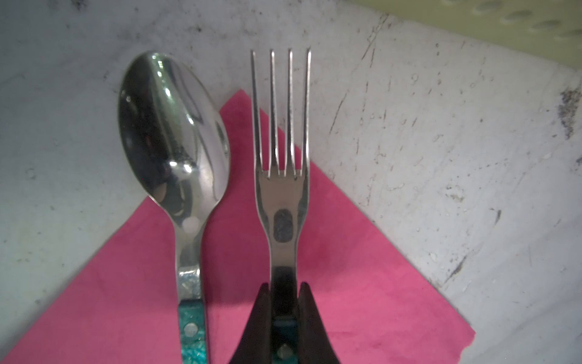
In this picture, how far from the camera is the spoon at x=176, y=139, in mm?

76 mm

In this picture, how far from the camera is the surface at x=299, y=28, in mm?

96 mm

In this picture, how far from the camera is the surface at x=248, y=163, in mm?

98 mm

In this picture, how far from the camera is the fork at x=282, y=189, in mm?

89 mm

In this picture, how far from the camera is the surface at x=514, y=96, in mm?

115 mm

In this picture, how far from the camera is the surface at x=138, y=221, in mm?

98 mm

